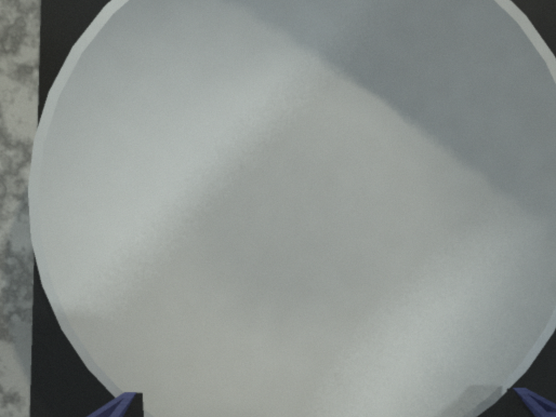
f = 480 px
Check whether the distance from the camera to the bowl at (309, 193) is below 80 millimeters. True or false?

False.

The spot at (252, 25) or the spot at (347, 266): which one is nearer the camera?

spot at (252, 25)

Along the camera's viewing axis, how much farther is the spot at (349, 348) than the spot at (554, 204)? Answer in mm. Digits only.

29

